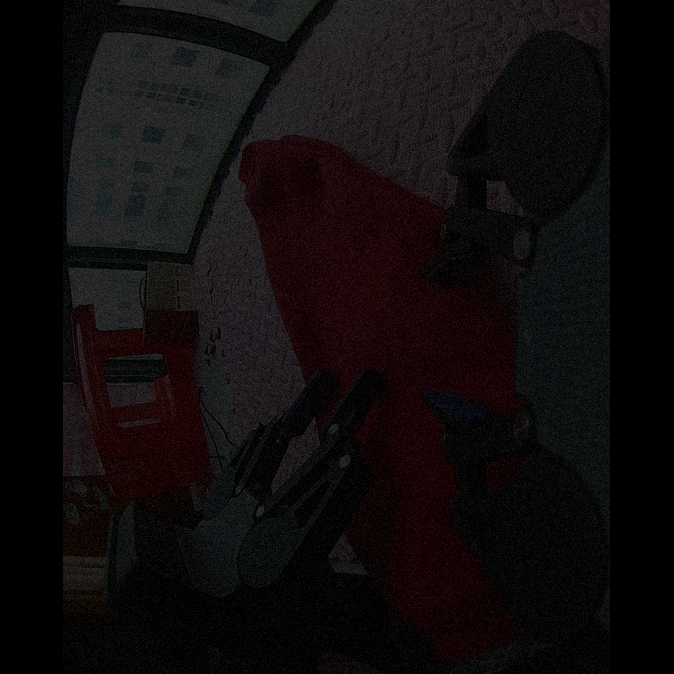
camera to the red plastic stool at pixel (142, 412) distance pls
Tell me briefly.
Close to 35.4 inches.
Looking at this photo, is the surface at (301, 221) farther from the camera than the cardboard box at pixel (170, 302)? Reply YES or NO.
NO
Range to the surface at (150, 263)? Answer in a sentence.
It's about 27.0 inches away.
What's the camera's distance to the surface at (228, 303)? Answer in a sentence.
Its depth is about 19.9 inches.
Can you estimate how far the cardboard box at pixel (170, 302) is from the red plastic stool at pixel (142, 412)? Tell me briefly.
About 20.3 inches.
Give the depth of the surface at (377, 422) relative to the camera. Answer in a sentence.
It's about 7.7 inches away.
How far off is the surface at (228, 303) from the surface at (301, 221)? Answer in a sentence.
I'd say 11.1 inches.
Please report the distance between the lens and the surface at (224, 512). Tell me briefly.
About 6.7 inches.
